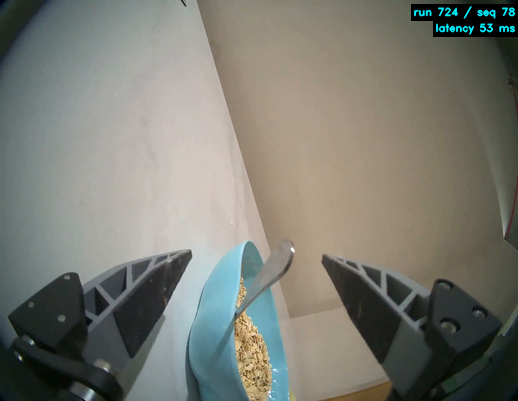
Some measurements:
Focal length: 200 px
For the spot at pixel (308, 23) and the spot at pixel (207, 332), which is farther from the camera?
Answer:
the spot at pixel (308, 23)
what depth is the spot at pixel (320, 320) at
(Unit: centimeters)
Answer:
around 130.0 cm
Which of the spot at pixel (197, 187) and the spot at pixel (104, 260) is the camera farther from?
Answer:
the spot at pixel (197, 187)
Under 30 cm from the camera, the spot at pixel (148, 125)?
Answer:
yes
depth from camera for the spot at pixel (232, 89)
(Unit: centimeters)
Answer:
around 82.2 cm
